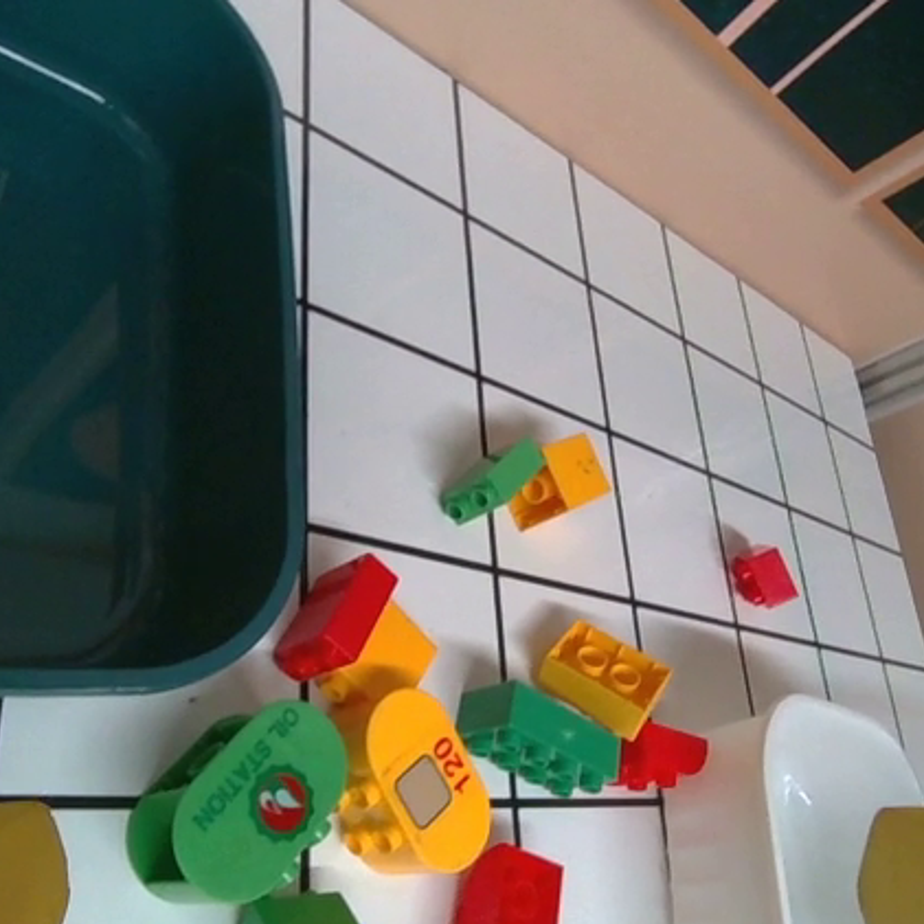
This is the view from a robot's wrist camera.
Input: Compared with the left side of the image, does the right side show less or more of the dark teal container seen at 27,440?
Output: Less
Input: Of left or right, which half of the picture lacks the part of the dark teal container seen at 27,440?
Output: Right
